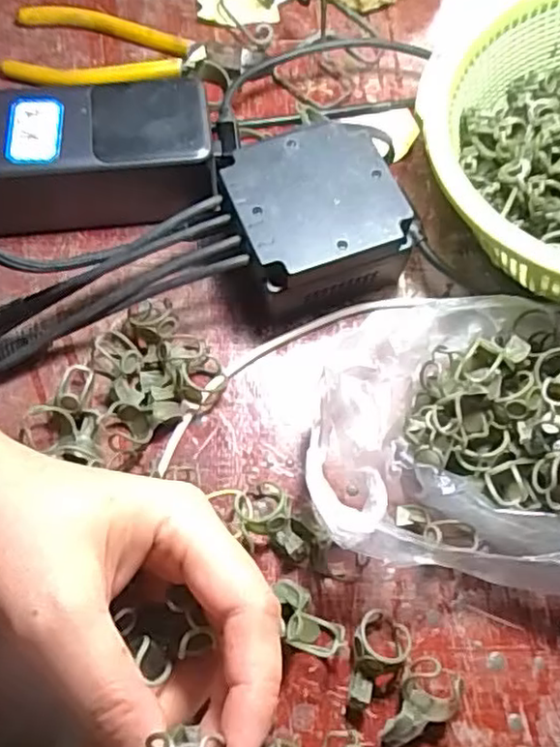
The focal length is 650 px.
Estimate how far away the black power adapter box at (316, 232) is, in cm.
33.1
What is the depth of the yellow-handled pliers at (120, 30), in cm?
38.8
